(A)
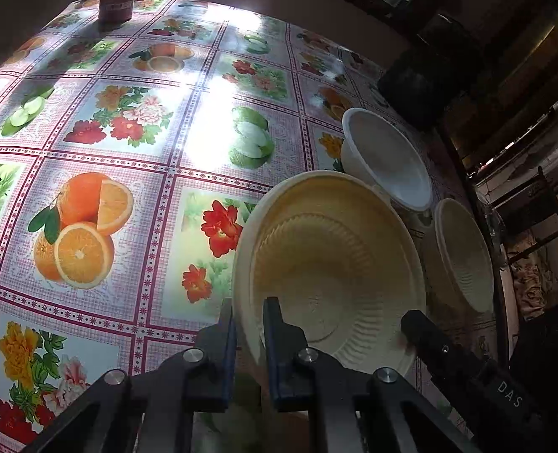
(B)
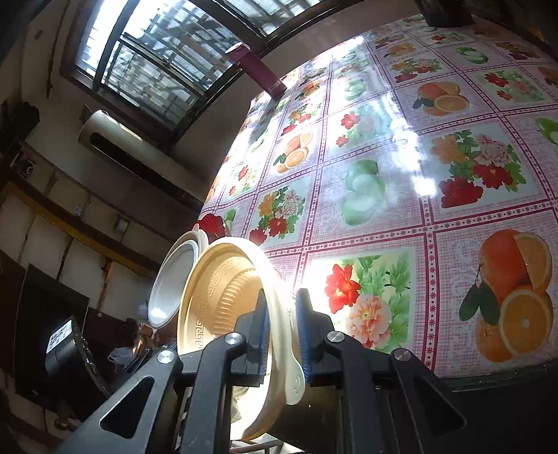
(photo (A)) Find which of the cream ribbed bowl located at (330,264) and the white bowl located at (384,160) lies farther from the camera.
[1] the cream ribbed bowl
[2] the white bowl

2

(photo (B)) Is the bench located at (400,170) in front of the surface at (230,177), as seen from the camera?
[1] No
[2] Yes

2

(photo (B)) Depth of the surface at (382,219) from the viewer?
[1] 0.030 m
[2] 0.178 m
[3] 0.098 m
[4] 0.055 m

2

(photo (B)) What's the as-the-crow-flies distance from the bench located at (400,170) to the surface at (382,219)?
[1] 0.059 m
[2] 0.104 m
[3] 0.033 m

1

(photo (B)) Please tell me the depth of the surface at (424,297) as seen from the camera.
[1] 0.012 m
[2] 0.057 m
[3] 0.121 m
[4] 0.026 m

3

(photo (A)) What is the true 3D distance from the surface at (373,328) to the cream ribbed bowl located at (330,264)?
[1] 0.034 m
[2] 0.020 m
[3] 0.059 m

3

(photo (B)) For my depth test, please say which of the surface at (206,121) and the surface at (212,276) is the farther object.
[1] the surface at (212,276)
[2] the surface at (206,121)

2

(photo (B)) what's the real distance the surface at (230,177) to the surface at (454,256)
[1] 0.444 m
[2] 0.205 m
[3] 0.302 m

1

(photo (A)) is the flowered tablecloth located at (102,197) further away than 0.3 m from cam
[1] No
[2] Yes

1

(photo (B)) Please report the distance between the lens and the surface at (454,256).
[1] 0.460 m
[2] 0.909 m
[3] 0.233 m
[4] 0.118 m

4

